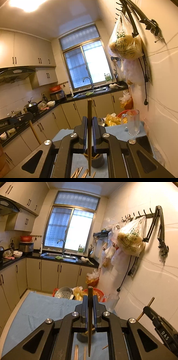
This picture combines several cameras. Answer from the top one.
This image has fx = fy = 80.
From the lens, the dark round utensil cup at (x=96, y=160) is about 0.25 metres away.
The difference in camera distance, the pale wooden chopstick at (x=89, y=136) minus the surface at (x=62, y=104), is -1.64 metres.
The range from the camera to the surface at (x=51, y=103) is 1.51 metres.
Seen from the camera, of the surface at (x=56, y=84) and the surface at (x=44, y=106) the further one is the surface at (x=56, y=84).
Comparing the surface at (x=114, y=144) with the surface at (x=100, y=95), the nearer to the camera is the surface at (x=114, y=144).
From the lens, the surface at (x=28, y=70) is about 1.17 metres away.
